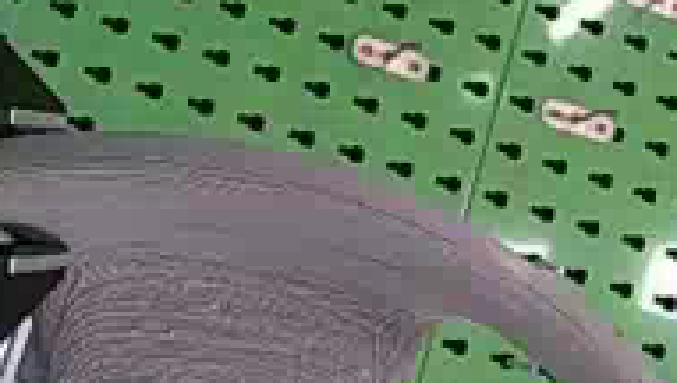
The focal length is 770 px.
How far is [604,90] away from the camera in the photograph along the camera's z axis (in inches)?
29.39

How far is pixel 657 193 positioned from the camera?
0.74m

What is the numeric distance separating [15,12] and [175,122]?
6.88 inches

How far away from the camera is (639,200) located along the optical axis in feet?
2.43

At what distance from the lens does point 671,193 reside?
0.75m

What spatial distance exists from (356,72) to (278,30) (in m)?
0.09

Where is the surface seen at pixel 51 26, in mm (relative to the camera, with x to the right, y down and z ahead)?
(-261, -150, 706)

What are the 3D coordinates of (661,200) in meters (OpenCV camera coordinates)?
(0.320, 0.009, 0.744)

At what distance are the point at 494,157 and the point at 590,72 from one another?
0.439ft

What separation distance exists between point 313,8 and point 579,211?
322mm

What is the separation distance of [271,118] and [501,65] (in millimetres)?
229

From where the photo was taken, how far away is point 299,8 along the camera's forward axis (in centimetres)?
72.7

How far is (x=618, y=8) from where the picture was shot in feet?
2.47

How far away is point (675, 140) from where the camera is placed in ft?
2.46

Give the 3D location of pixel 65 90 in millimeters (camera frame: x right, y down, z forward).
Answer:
(-246, -91, 701)

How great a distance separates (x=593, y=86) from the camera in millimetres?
745

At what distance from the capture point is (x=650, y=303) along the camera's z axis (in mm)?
735
